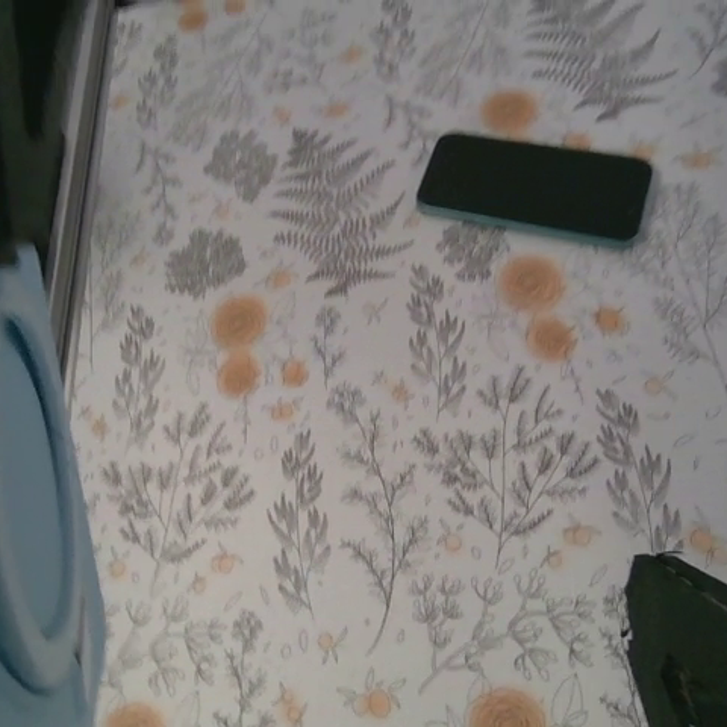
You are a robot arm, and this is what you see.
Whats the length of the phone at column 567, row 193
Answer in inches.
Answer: 5.7 in
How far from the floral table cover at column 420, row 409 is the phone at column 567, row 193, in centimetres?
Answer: 17.8 cm
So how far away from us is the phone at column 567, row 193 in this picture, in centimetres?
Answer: 43.1 cm
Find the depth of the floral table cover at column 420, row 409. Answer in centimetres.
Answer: 40.0 cm
